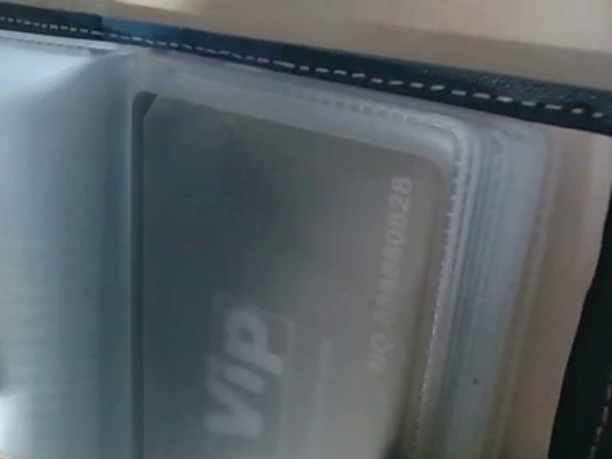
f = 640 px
Looking through the camera, the spot at <196, 119> is about 4 inches away.
Between the spot at <407, 292> and the spot at <78, 197>, the one that lies farther from the camera is the spot at <78, 197>.
Of the spot at <585, 152> and the spot at <243, 150>, the one in front from the camera's view is the spot at <585, 152>.
The spot at <13, 54> lies at roughly 5 inches from the camera.
The picture puts the spot at <197, 404> at a depth of 4 inches.
The vector from the spot at <13, 54> to the spot at <78, 197> has a length of 1 inch.
